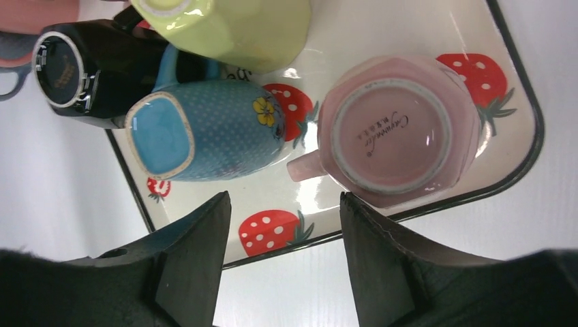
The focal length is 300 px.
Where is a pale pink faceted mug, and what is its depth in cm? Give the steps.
Location: (398, 131)
Endpoints: (326, 98), (461, 176)
Span in pixels = √((461 − 326)² + (176 − 98)²) = 156 px
Physical span ≈ 7.0 cm
Depth = focal length × physical span / span in pixels = 300 × 7.0 / 156 = 13.5 cm
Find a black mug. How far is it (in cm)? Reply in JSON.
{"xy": [97, 57], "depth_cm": 17.9}
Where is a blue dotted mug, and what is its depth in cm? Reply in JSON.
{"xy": [205, 126], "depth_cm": 17.3}
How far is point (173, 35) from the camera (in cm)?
15.6
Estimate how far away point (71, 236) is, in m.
0.40
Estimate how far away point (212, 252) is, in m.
0.11
